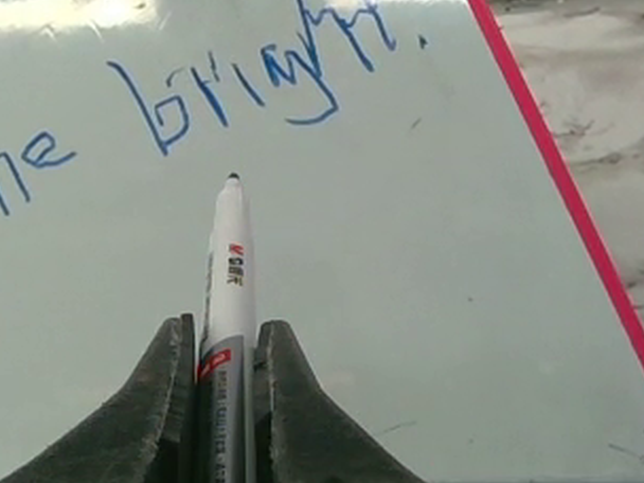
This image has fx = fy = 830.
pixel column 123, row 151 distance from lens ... 12.3 inches
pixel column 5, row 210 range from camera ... 12.6 inches
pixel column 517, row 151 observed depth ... 11.6 inches
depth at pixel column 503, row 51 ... 11.5 inches
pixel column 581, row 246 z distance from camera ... 11.6 inches
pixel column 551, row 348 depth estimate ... 11.8 inches
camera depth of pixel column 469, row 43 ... 11.5 inches
